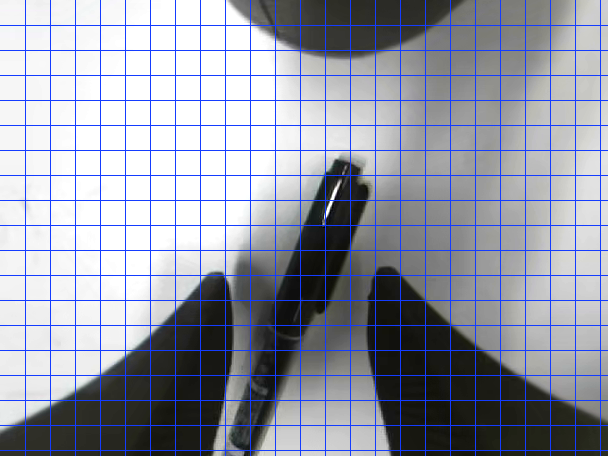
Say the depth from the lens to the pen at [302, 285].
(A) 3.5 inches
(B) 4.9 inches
B
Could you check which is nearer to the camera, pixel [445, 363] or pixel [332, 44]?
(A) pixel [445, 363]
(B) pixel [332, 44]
A
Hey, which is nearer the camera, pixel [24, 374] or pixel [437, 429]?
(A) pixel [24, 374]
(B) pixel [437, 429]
B
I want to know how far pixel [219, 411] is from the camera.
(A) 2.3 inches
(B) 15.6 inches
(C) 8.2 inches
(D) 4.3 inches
D
